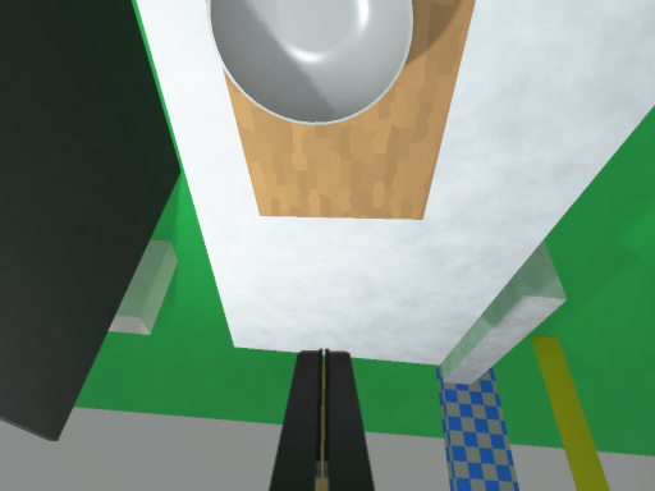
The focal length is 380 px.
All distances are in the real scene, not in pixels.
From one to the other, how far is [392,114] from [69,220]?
73.4 centimetres

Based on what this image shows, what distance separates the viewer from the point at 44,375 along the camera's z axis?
776mm

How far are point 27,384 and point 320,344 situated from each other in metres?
0.602

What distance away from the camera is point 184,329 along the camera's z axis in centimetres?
247.3

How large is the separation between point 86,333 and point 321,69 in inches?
33.99

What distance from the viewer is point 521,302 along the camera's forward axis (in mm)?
1169

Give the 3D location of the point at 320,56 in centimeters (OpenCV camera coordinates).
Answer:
(-0.7, -19.3, 38.7)

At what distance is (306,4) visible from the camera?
35.1 centimetres

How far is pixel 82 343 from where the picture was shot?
896 millimetres

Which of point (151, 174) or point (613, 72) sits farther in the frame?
point (151, 174)

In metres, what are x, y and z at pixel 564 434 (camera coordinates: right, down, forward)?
(1.192, 0.948, 1.903)

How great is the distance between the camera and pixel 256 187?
541 mm

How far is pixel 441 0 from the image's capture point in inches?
13.61

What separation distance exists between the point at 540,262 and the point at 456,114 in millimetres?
985

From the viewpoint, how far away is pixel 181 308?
225.4 cm

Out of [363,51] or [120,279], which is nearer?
[363,51]

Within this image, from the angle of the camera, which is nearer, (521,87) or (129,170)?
(521,87)
